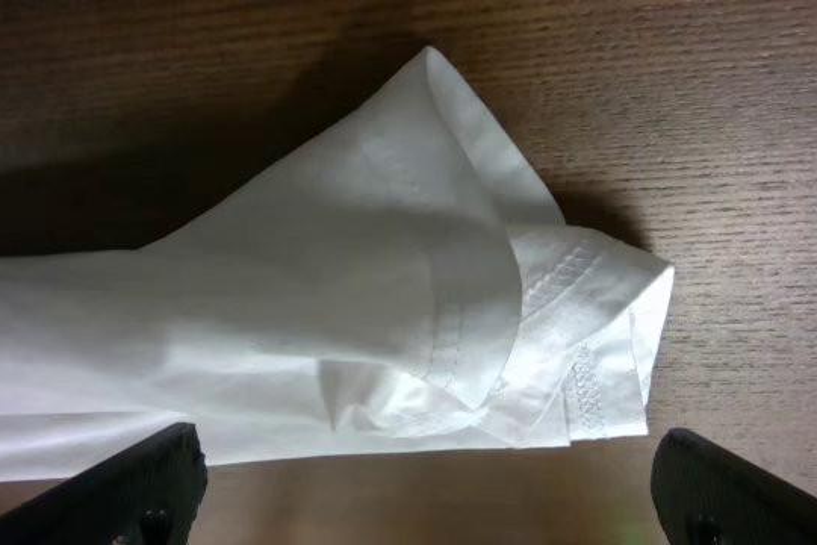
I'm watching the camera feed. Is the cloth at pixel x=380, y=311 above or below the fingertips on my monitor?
above
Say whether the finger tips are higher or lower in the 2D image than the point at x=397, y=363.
lower
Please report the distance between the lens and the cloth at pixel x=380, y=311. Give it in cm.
12.7
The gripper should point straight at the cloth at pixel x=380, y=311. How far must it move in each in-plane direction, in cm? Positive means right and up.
-1.2, 0.9
